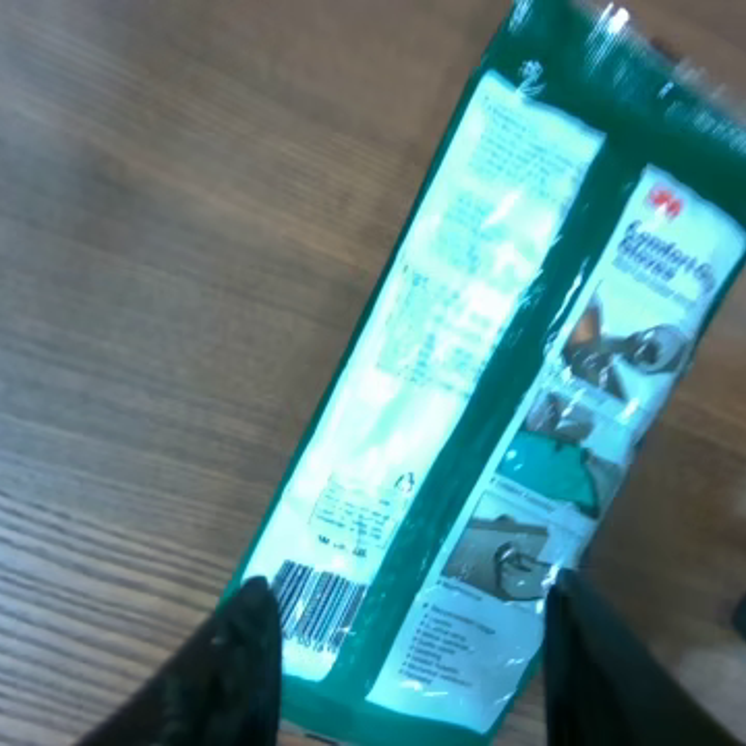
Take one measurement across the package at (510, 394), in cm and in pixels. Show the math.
Real span ≈ 12.5 cm
Endpoints: (362, 319), (633, 457)
Apparent span = sqrt((633 - 362)^2 + (457 - 319)^2) = 304 px
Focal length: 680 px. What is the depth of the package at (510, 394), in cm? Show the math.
Depth = focal length * real span / apparent span = 680 * 12.5 / 304 = 28.0 cm
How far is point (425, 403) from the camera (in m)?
0.26
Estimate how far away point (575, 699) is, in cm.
7.8
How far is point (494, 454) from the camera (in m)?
0.27
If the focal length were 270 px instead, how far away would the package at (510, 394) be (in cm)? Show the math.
Depth = focal length * real span / apparent span = 270 * 12.5 / 304 = 11.1 cm
